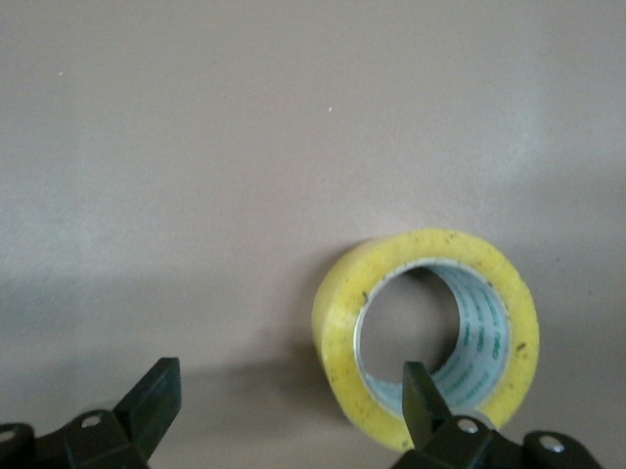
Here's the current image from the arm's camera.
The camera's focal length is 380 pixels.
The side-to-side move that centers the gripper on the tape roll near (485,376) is 99 mm right.
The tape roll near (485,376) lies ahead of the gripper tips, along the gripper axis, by 31 mm.
